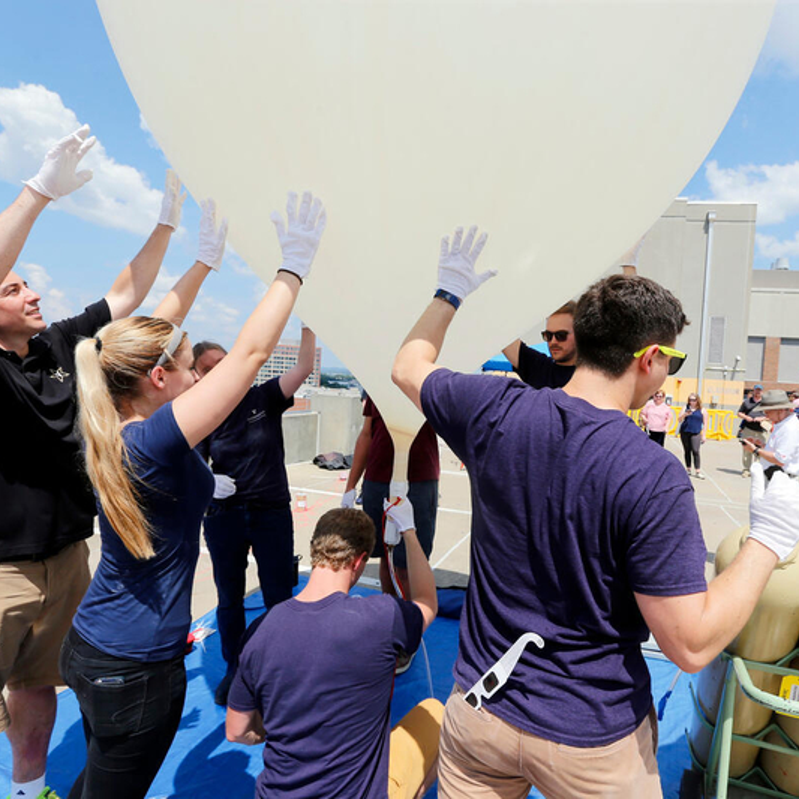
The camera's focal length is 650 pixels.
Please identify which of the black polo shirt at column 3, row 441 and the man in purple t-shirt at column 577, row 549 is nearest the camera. the man in purple t-shirt
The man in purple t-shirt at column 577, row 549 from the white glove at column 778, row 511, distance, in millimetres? 361 mm
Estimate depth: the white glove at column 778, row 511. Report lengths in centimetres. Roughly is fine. 114 cm
